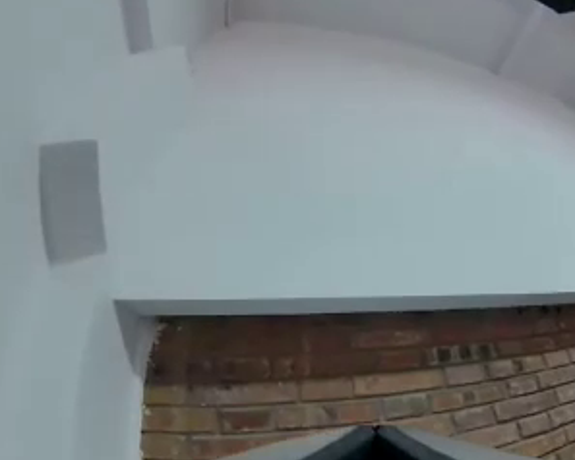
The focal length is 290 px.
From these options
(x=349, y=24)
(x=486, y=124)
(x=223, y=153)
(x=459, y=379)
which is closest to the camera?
(x=459, y=379)

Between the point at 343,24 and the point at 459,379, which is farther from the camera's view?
the point at 343,24

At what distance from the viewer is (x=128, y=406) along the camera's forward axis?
53.6cm

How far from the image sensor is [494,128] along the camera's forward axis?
106.1 cm

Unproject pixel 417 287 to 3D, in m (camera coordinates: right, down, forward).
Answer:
(0.280, 0.121, 0.583)

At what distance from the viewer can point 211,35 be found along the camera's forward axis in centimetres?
142.3

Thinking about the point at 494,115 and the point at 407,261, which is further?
the point at 494,115

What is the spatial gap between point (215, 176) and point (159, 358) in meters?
0.46

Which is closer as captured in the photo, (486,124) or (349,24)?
(486,124)

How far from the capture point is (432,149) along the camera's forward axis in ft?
2.94

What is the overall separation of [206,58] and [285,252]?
1.04m

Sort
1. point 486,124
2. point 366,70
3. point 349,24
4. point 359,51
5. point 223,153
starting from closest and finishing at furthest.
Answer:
point 223,153 < point 486,124 < point 366,70 < point 359,51 < point 349,24

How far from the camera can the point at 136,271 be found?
0.61 meters

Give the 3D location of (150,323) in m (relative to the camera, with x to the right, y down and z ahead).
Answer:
(-0.337, 0.211, 0.680)

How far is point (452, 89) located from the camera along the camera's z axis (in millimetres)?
1242

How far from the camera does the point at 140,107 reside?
0.71 m

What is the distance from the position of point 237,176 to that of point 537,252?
0.87 metres

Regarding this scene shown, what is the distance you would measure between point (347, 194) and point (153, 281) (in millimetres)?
489

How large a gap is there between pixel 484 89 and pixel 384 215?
1.28m

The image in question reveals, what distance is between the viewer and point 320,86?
110.5 centimetres

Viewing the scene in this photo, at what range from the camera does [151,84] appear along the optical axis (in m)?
0.77

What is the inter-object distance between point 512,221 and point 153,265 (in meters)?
0.96

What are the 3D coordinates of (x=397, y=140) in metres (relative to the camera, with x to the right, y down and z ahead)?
(0.347, -0.308, 0.912)
